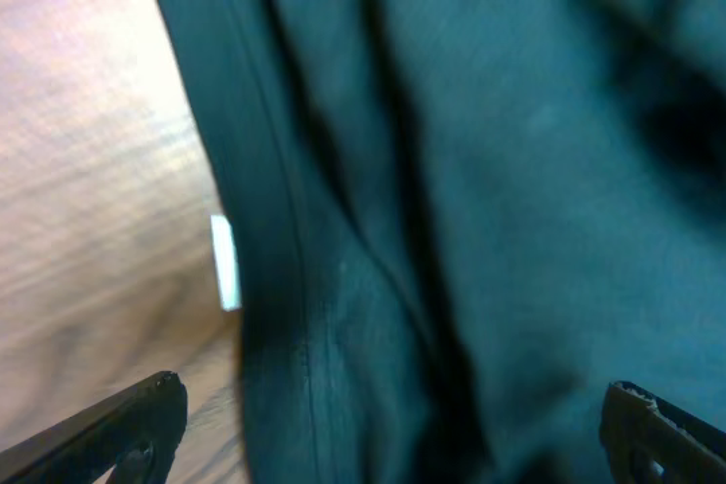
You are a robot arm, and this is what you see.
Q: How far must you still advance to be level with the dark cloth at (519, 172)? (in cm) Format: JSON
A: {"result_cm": 8}
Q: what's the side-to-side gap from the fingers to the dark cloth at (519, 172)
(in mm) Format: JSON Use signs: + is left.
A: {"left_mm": -43}
